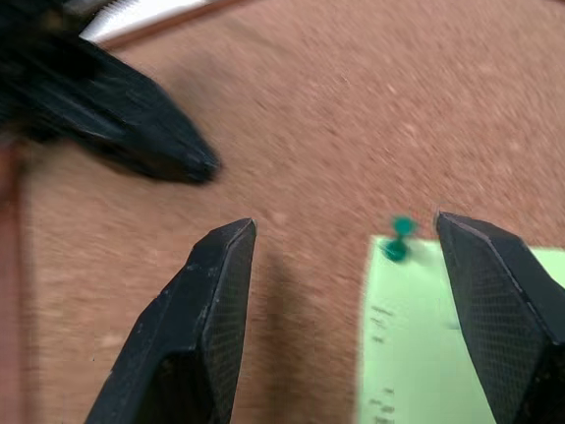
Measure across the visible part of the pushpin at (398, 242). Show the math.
Real span ≈ 1.4 cm
Edge pixels: (392, 261), (407, 217)
Apparent span = √((407 − 392)² + (261 − 217)²) = 46 px
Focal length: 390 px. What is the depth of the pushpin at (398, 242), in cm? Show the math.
Distance from the camera = focal length × real span / apparent span = 390 × 1.4 / 46 = 11.9 cm
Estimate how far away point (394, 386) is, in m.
0.089
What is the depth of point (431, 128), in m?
0.143
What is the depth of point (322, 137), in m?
0.147
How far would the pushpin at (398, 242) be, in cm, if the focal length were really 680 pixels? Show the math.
Distance from the camera = focal length × real span / apparent span = 680 × 1.4 / 46 = 20.7 cm
